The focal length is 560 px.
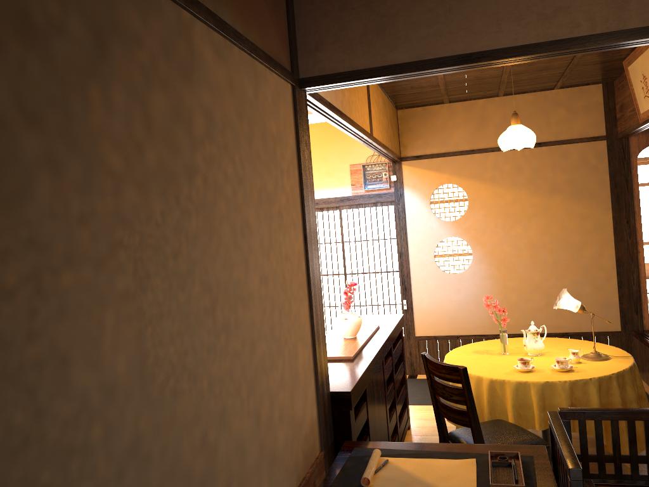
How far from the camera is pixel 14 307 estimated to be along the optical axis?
0.95 m

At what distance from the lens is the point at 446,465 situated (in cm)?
227

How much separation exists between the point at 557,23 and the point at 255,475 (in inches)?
83.9

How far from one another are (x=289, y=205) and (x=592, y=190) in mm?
4595

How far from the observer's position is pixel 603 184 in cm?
588

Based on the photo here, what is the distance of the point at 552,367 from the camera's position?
3790 mm

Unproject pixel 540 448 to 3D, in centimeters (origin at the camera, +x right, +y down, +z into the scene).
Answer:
(92, 93, 238)

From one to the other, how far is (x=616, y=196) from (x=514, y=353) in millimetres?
2562

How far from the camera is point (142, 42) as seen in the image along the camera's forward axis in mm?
1395

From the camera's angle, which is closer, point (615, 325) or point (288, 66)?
point (288, 66)

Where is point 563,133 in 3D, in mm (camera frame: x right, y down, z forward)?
(2543, -996, 5971)

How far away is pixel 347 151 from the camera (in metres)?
6.58

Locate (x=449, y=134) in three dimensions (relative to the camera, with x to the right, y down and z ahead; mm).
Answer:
(1391, -1040, 6276)

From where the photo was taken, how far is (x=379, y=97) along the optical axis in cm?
517

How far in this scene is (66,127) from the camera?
1106mm

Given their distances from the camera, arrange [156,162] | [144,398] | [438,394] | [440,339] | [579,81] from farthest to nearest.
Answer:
[440,339] > [579,81] > [438,394] > [156,162] > [144,398]

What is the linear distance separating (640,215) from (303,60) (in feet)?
15.3

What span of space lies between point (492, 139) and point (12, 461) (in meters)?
5.90

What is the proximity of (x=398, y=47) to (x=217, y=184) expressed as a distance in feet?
4.07

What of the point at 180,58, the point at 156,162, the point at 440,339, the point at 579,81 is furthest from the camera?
the point at 440,339

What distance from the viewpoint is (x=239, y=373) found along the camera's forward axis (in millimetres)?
1799

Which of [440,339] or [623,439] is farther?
[440,339]

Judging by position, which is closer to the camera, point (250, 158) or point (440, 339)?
point (250, 158)
